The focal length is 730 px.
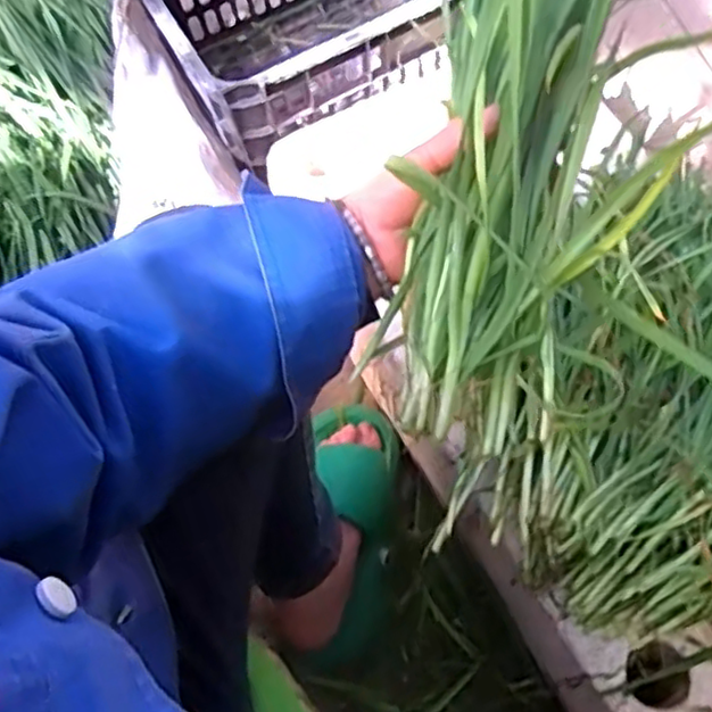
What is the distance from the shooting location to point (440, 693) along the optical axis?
0.722m

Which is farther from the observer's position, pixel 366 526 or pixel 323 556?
pixel 366 526

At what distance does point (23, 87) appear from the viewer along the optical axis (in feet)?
2.815

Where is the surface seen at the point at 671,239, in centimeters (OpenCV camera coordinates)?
(28.8, -10.7, 63.6)

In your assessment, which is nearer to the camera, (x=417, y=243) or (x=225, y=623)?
(x=417, y=243)

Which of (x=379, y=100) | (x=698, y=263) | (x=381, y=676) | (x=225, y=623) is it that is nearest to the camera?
(x=225, y=623)

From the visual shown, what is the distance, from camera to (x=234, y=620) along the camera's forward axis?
51.1 centimetres

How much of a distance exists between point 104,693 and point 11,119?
0.775 m

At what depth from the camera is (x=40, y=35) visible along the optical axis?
2.962 ft

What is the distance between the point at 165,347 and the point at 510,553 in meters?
0.399

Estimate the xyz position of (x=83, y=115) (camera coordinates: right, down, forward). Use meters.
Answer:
(-0.311, -0.281, 0.866)

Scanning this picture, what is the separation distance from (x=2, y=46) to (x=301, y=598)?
0.701m

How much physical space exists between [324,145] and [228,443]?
491 millimetres

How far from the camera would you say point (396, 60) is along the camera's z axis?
2.591 ft

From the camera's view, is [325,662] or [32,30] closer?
[325,662]

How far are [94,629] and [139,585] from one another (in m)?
0.157

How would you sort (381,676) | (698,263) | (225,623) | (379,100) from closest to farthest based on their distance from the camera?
(225,623), (698,263), (381,676), (379,100)

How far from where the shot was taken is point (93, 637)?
0.262m

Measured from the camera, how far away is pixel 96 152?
0.867 metres

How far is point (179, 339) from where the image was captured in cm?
37.6

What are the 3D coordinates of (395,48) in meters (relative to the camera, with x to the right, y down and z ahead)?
(0.045, -0.335, 0.774)

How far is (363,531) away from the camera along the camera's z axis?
73.3 centimetres

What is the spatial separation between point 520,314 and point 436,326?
0.045 meters
